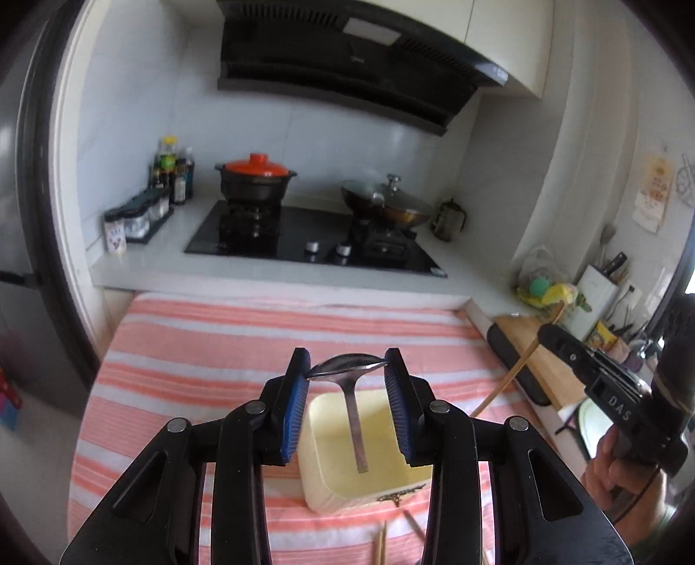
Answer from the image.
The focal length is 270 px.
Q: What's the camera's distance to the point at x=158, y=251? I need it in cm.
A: I'd estimate 54.6 centimetres.
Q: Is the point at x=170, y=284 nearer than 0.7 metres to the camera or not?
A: yes
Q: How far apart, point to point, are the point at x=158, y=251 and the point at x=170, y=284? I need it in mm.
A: It comes to 123 millimetres.
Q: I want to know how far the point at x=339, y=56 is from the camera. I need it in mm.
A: 615 millimetres.
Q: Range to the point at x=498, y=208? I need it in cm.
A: It's 87.7 centimetres away.
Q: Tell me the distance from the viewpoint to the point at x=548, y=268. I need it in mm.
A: It's 737 millimetres away.
